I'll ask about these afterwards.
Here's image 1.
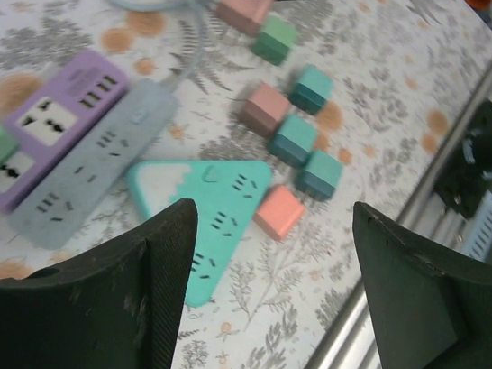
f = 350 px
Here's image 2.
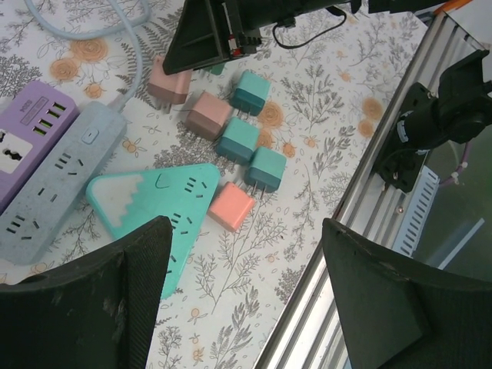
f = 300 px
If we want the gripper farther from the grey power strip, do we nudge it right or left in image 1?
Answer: Right.
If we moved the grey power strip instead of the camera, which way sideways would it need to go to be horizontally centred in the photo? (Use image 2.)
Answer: Right.
